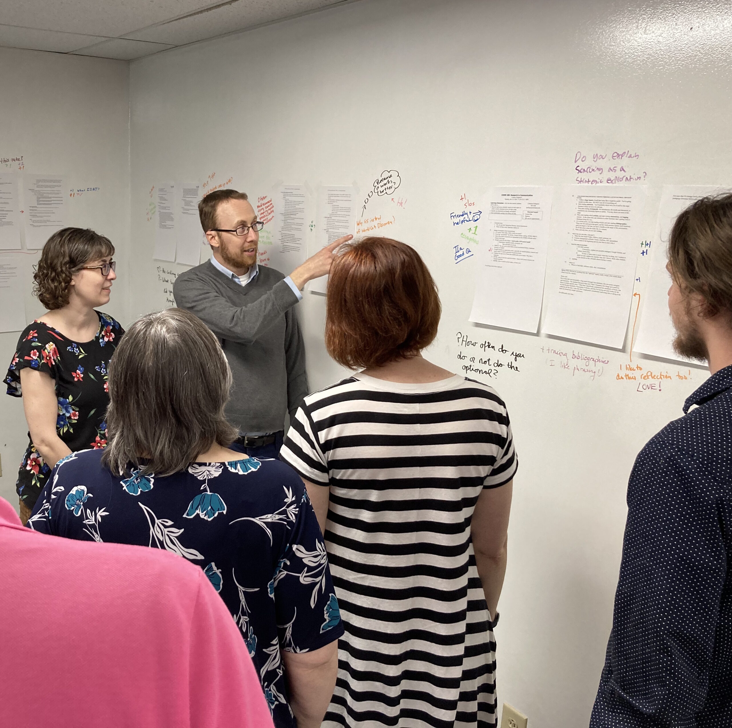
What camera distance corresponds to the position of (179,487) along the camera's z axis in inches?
42.3

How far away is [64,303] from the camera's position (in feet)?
7.84

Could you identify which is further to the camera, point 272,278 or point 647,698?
point 272,278

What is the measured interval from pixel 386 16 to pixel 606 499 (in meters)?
1.72

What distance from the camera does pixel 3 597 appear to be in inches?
17.5

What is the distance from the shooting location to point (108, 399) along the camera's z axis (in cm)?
237

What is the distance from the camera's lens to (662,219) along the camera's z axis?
164cm

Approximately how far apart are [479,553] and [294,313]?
1.52 metres

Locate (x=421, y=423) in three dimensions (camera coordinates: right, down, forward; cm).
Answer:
(11, 12, 133)

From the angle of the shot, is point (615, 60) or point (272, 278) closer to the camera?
point (615, 60)

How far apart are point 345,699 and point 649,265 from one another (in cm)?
124

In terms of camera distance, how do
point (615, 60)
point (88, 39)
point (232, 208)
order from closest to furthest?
1. point (615, 60)
2. point (232, 208)
3. point (88, 39)

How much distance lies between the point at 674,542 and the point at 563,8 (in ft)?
4.86

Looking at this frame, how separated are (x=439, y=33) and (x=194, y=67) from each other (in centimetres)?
167

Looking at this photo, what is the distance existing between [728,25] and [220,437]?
1383mm

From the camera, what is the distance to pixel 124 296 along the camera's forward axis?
4086 mm

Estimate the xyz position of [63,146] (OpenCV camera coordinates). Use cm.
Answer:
(-168, -121, 381)

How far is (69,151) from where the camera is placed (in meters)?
3.84

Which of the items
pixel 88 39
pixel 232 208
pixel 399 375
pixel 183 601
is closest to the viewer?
pixel 183 601

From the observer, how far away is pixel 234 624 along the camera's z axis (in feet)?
1.68

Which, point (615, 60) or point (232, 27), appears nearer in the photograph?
point (615, 60)

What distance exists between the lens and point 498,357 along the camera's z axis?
2.10 m

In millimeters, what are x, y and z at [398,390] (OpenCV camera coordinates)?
(64, 52, 1344)
